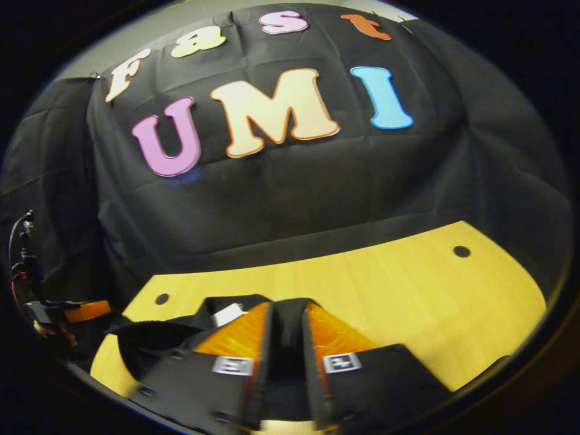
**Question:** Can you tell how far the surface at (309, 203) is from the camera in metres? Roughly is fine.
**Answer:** Approx. 0.63 meters.

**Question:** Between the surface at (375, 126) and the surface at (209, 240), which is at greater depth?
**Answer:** The surface at (209, 240).

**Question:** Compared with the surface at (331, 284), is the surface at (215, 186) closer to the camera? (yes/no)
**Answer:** No.

